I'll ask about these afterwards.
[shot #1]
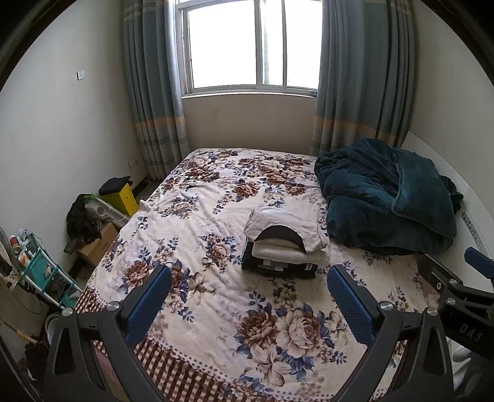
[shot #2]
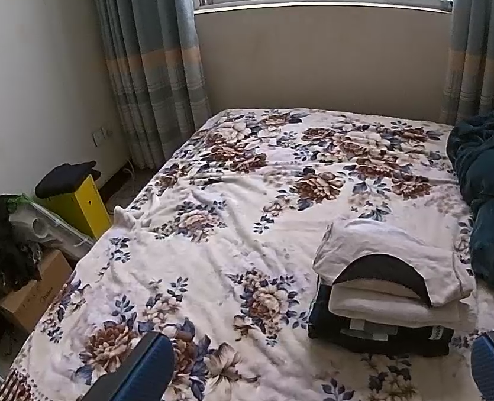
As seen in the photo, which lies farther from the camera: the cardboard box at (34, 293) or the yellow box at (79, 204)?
yellow box
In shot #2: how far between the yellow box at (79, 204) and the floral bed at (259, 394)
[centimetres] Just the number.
143.5
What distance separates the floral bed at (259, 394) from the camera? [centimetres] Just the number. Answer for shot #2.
64.1
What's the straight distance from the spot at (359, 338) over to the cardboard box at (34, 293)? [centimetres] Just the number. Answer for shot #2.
139.3
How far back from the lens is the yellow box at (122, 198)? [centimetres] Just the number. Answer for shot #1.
149.6
